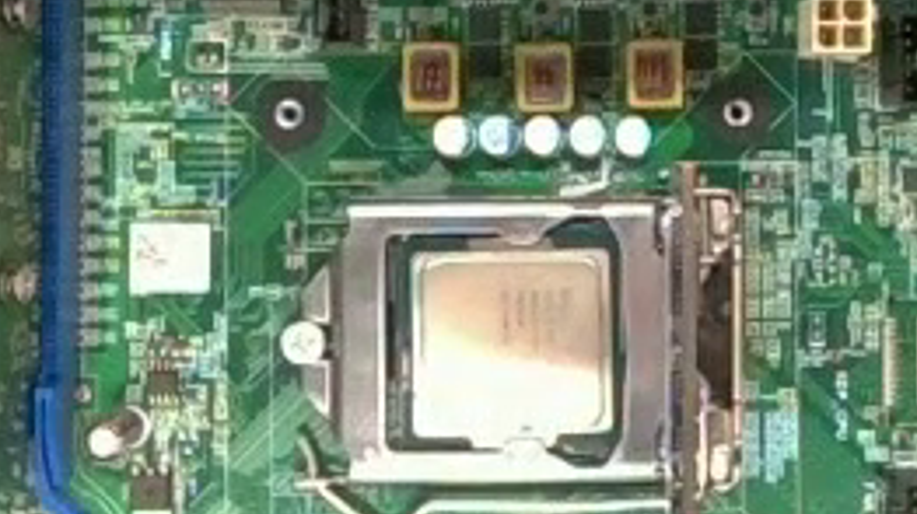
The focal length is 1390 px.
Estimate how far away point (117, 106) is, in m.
0.230
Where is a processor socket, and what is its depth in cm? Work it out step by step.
Position in the image: (498, 330)
Edges: (491, 201), (491, 484)
Size in the image = 484 − 201 = 283 px
Physical size ≈ 4.6 cm
Distance from the camera = focal length × physical size / size in the image = 1390 × 4.6 / 283 = 22.6 cm
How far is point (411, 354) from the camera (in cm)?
22.7
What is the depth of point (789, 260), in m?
0.235
